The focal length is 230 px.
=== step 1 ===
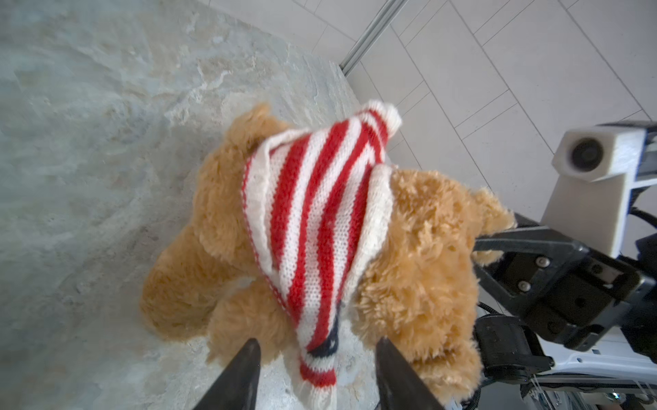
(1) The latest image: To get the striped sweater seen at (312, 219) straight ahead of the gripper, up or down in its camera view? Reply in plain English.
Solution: To aim directly at the striped sweater seen at (312, 219), the end effector must shift, in its own camera frame, up.
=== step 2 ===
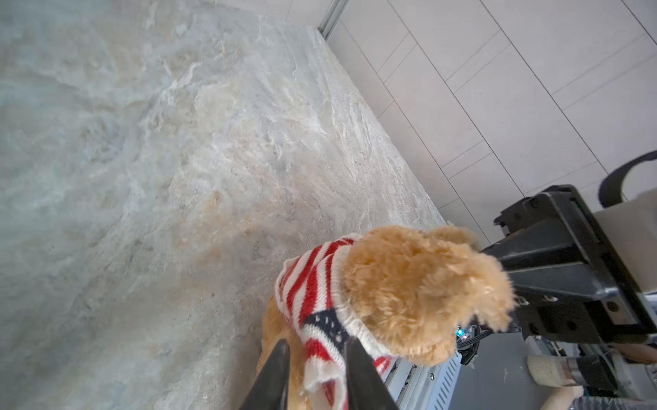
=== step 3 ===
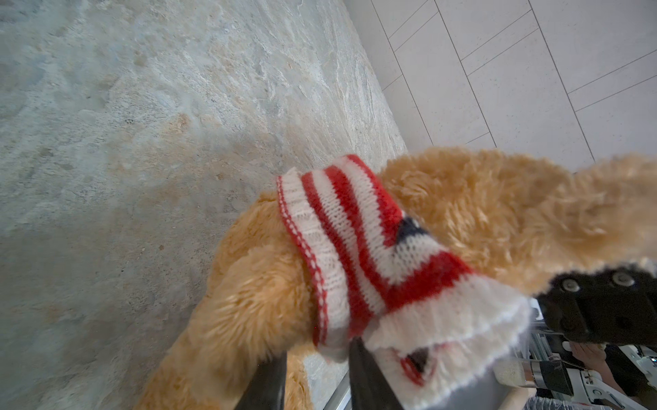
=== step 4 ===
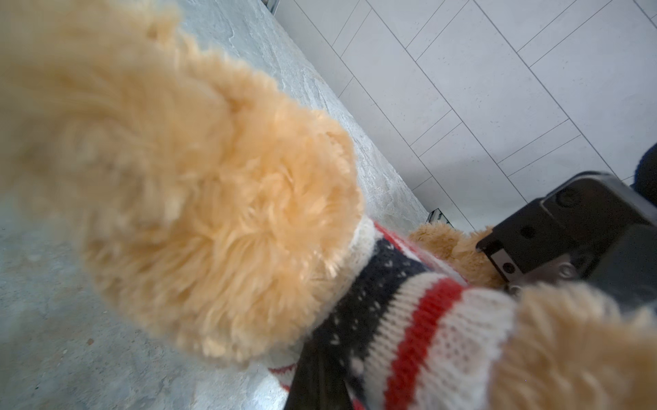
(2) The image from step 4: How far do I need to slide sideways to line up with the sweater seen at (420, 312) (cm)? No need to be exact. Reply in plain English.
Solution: Laterally, the sweater seen at (420, 312) lies away from the gripper tips by 3cm to the right.
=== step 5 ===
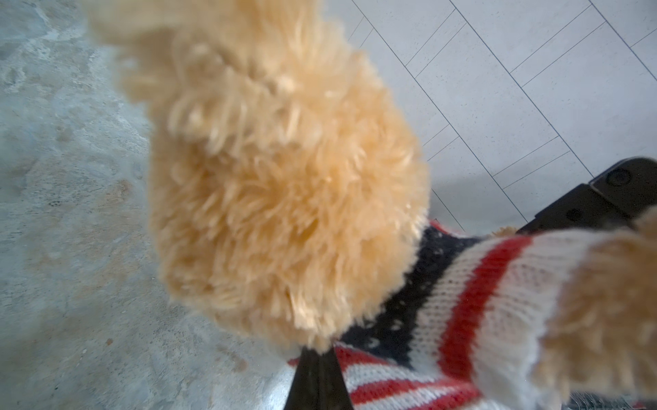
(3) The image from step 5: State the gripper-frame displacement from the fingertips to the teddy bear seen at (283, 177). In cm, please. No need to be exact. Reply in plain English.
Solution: Relative to the jaws and in their own frame, the teddy bear seen at (283, 177) is 1cm to the left, 7cm up and 1cm back.
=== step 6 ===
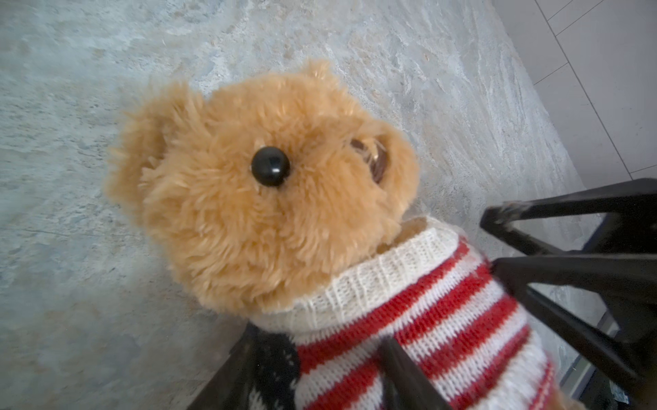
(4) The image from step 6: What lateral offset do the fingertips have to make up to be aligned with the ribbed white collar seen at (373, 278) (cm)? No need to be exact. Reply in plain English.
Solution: Seen from the wrist camera, the ribbed white collar seen at (373, 278) is offset from the fingertips by 2cm to the right.
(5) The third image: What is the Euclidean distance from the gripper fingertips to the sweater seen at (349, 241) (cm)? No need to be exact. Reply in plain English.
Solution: The distance separating the sweater seen at (349, 241) from the fingertips is 5cm.
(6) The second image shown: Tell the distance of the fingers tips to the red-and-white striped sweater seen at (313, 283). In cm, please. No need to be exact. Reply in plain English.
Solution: The gap between the jaw tips and the red-and-white striped sweater seen at (313, 283) is about 7cm.
